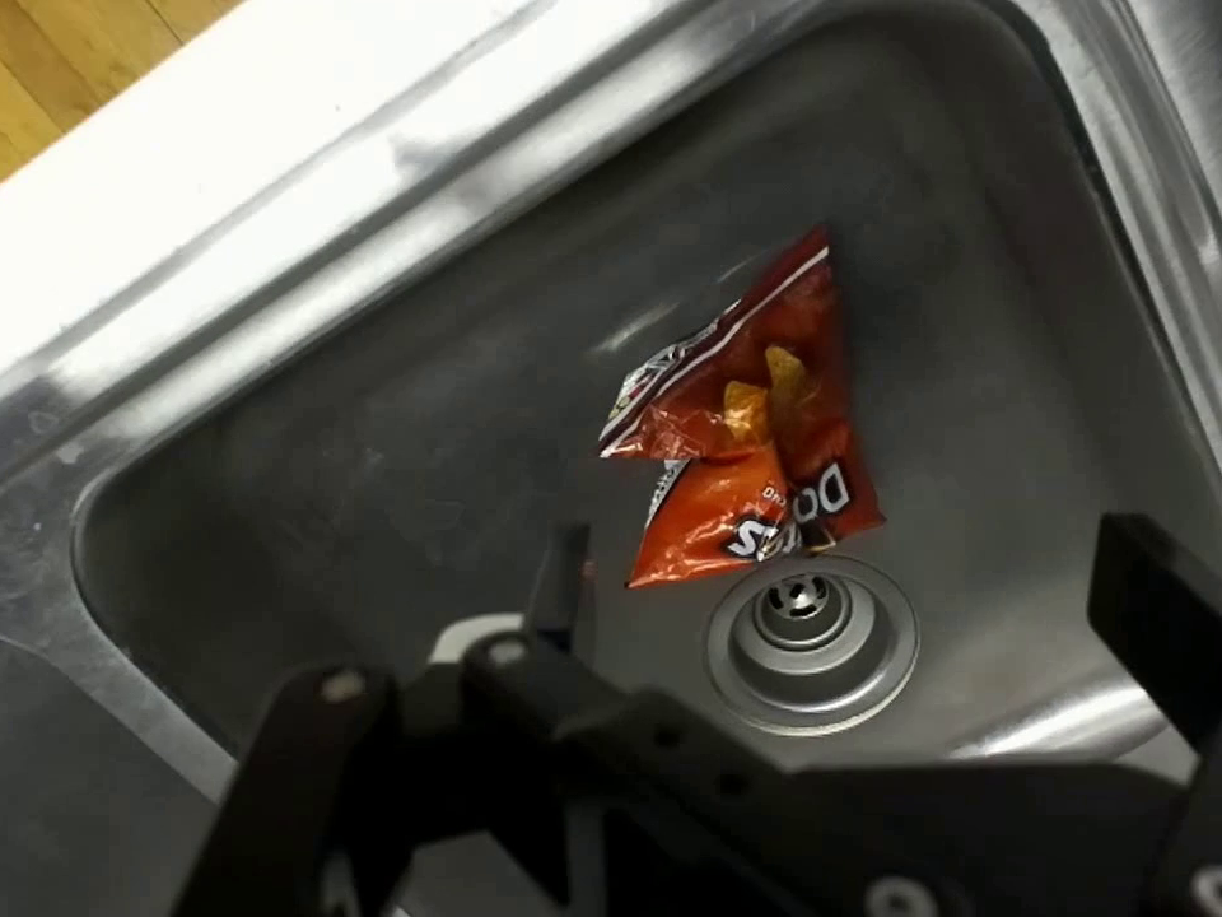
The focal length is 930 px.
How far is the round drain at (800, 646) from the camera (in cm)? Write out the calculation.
Actual size ≈ 11.5 cm
Edges: (705, 659), (916, 632)
Size in the image = √((916 − 705)² + (659 − 632)²) = 213 px
Distance from the camera = focal length × actual size / size in the image = 930 × 11.5 / 213 = 50.2 cm
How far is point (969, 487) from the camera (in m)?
0.46
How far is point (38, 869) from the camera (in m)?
0.53
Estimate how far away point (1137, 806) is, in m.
0.09
